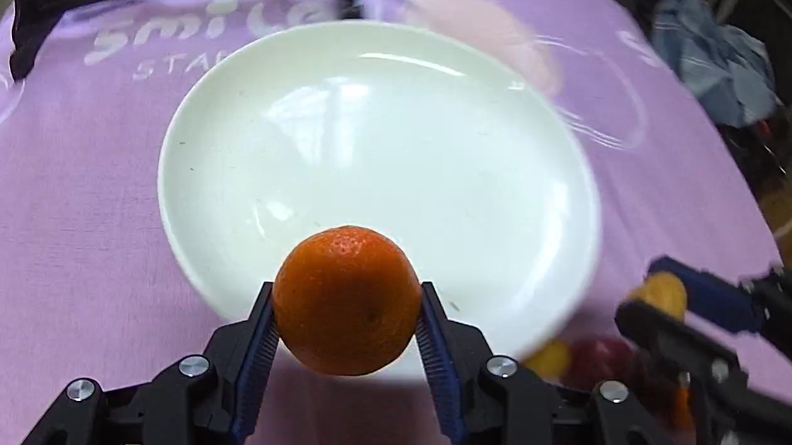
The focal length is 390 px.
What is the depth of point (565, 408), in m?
0.07
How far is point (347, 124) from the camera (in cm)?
25.1
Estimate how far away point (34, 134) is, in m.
0.23
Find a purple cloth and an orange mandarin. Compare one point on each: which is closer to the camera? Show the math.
Purple cloth: pixel (36, 263), depth ≈ 17.8 cm
Orange mandarin: pixel (347, 300), depth ≈ 10.0 cm
Compare the depths: 10.0 < 17.8
Answer: orange mandarin
